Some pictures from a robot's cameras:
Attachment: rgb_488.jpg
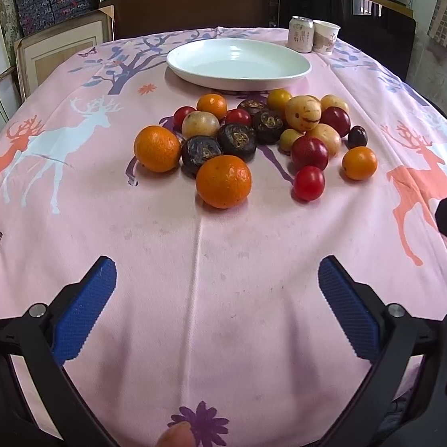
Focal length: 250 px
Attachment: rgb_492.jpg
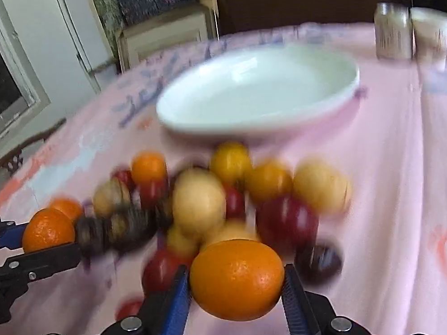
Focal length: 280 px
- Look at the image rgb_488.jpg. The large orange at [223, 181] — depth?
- 7.6 in
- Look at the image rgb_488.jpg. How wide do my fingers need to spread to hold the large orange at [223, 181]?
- 1.8 in
